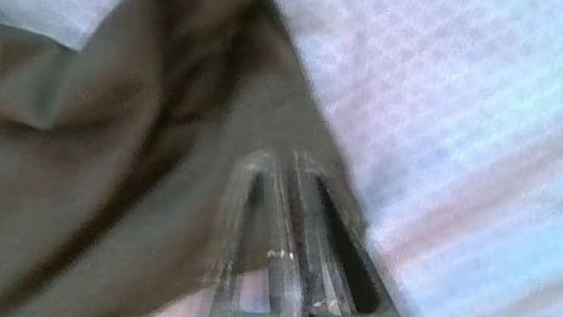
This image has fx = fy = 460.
The distance from the camera to the garment near (36, 142) comes out to 182 mm.
The direct distance between pixel (202, 104) and the garment near (36, 142) works out to 71 mm.
By my estimate, the sheet near (503, 84) is 192 mm from the camera.
Pixel (373, 15) appears at a camera distance of 189 mm.
The range from the camera to pixel (202, 104) is 182 mm.
